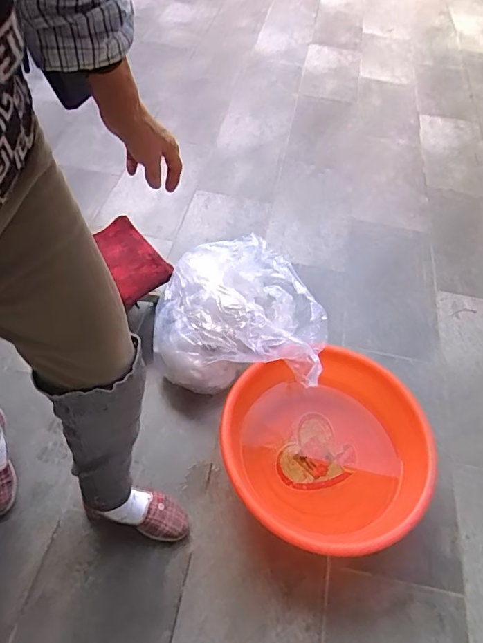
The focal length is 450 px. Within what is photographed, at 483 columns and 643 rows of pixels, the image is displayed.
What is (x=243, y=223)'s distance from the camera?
1.77 meters

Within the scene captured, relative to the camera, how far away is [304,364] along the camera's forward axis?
1.01m

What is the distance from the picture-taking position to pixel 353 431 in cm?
120.3

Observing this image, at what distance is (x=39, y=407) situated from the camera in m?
1.23

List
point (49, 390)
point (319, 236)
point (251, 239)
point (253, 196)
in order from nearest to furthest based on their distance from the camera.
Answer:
1. point (49, 390)
2. point (251, 239)
3. point (319, 236)
4. point (253, 196)

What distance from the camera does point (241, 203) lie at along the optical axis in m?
1.87

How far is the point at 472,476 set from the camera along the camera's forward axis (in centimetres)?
117.8

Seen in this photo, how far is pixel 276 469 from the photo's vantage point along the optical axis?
1.15 m

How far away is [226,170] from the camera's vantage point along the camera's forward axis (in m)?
2.04

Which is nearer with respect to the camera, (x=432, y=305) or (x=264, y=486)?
(x=264, y=486)

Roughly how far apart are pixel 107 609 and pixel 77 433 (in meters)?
0.47

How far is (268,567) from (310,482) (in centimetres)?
21.5

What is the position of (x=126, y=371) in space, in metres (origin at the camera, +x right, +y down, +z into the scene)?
(-0.172, 0.075, 0.681)

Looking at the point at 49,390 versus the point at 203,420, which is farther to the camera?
the point at 203,420

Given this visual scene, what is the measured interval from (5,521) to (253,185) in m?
1.55

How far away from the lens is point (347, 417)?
1.23m

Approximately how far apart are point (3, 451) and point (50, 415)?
18.8 cm

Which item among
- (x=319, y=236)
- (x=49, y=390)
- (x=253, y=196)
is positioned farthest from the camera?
(x=253, y=196)

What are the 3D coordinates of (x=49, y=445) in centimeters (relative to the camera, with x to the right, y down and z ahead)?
(-49.7, 32.2, 117.2)

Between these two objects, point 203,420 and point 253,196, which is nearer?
point 203,420

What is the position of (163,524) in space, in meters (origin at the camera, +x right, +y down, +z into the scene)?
(-0.175, 0.457, 1.018)

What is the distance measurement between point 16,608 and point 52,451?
1.117 ft

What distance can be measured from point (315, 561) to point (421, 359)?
64.4 cm
